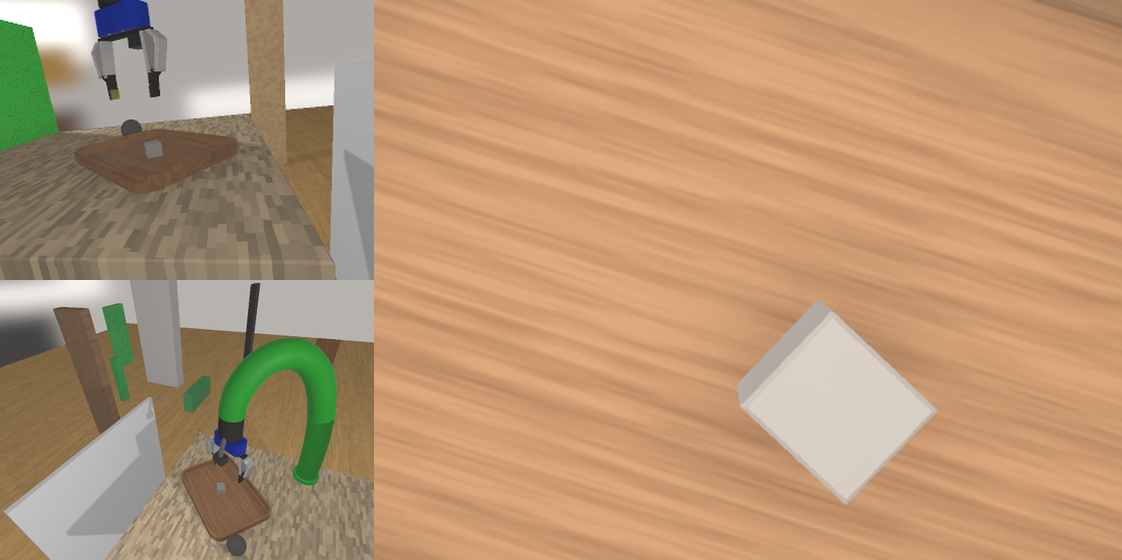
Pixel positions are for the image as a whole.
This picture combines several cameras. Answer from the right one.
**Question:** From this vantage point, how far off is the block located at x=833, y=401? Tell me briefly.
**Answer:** Roughly 18.7 centimetres.

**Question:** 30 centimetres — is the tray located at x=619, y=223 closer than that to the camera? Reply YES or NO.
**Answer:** YES

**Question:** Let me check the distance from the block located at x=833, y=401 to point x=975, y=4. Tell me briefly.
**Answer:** Around 10.6 centimetres.

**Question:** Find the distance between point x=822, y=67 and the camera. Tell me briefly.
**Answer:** 20.7 centimetres from the camera.

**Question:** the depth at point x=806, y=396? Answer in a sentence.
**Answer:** Point x=806, y=396 sits about 18.6 centimetres away.

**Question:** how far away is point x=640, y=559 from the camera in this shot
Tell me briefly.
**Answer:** 21.5 centimetres or so.

